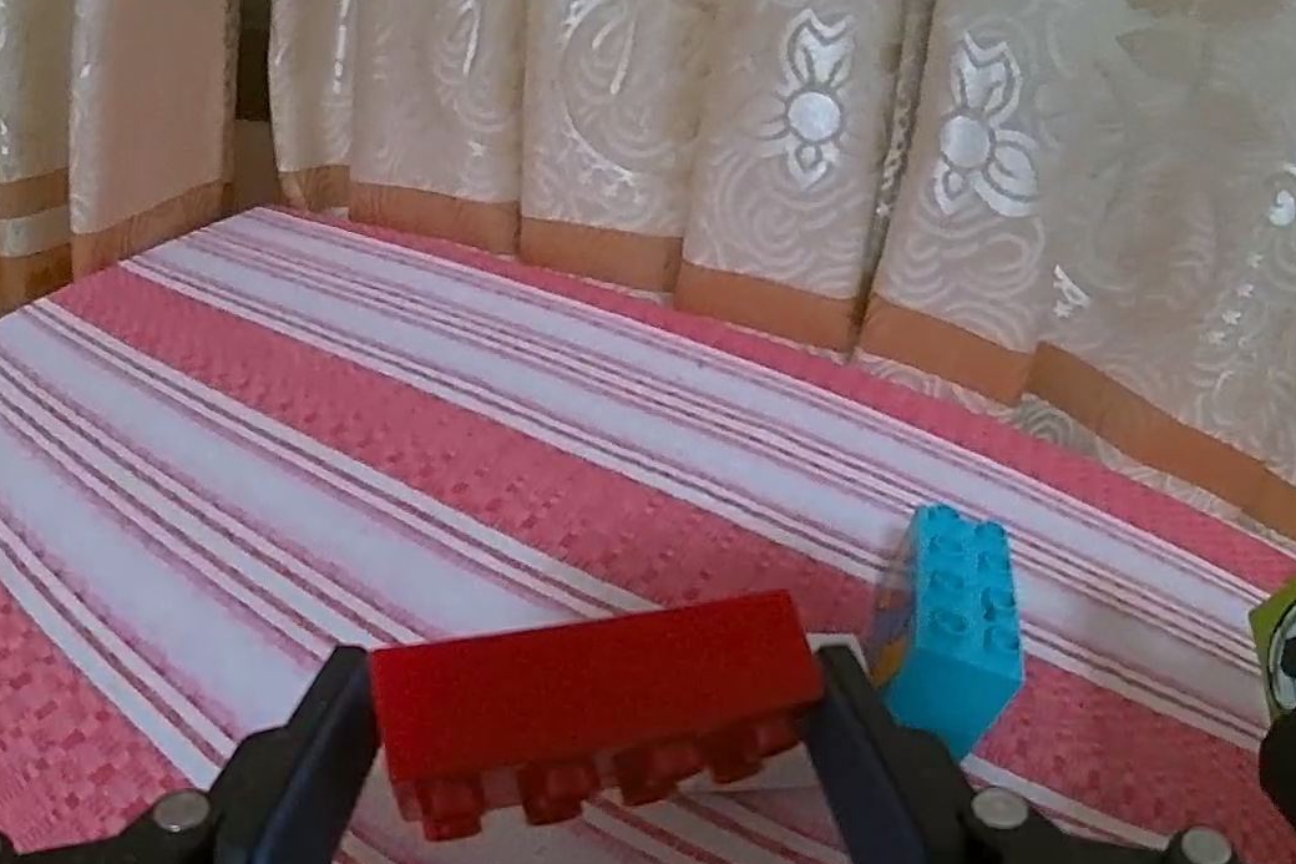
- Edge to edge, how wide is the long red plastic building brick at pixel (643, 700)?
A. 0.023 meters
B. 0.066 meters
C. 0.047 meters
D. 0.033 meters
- A
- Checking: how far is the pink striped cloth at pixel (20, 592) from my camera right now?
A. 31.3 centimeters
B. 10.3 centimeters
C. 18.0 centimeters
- C
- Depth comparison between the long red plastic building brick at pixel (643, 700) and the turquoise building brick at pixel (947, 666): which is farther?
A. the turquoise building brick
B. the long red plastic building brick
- A
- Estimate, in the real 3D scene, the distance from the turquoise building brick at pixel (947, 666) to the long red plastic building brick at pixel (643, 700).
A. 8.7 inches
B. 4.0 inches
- B
